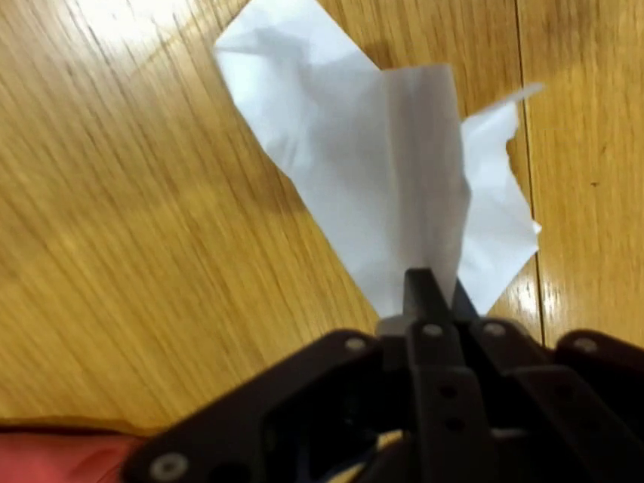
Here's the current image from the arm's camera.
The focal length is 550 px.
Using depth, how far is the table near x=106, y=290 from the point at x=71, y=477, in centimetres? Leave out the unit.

11.9

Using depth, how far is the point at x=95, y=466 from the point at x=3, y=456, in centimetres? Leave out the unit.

5.4

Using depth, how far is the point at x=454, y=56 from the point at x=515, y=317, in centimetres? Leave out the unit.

18.3

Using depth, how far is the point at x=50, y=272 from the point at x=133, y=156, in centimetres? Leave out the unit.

8.5

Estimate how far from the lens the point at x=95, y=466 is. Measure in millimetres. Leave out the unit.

340

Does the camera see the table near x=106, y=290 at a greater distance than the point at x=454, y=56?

Yes.

